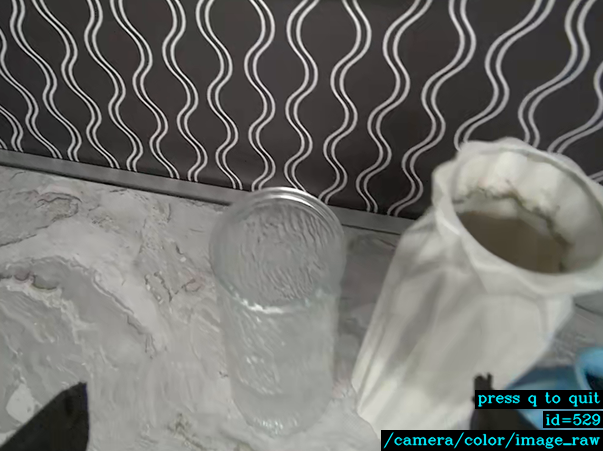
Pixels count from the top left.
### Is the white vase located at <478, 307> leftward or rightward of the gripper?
right

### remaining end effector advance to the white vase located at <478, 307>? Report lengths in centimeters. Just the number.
6.7

